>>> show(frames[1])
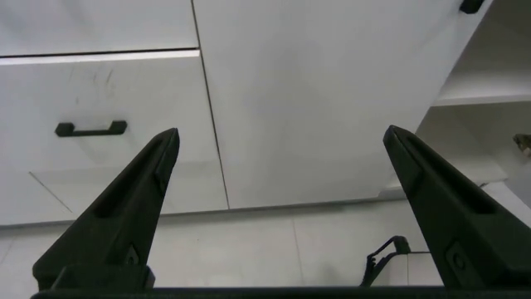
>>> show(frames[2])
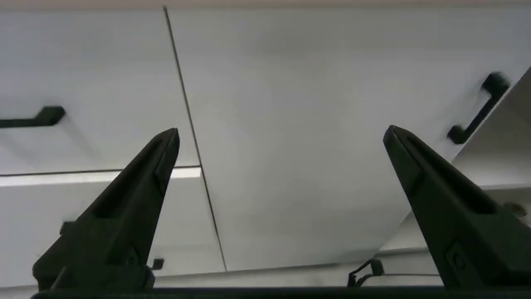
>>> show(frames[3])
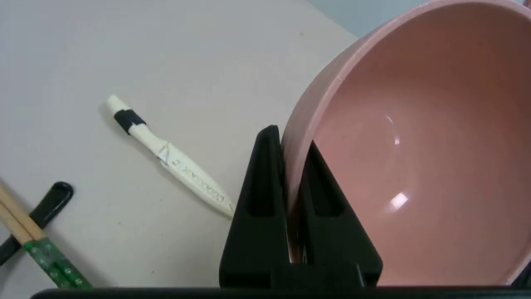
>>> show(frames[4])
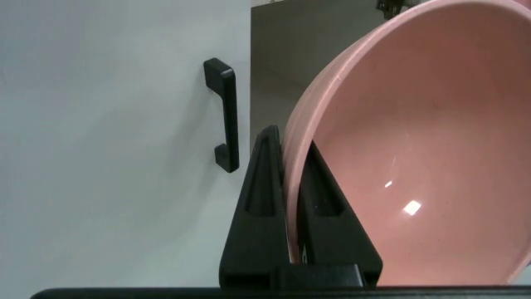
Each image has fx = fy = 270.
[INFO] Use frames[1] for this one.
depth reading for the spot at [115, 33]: 34 cm.
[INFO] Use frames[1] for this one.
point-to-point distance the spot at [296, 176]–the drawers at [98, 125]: 38 cm.
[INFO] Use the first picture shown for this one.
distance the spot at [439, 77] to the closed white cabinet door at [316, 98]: 21 cm.
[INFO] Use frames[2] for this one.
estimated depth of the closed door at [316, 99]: 30 cm.
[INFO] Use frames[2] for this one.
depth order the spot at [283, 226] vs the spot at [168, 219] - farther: The spot at [283, 226].
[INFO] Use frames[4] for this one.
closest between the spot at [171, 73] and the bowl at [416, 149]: The bowl at [416, 149].
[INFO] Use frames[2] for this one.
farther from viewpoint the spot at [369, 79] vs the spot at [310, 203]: The spot at [310, 203].
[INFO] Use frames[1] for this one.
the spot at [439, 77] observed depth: 44 cm.
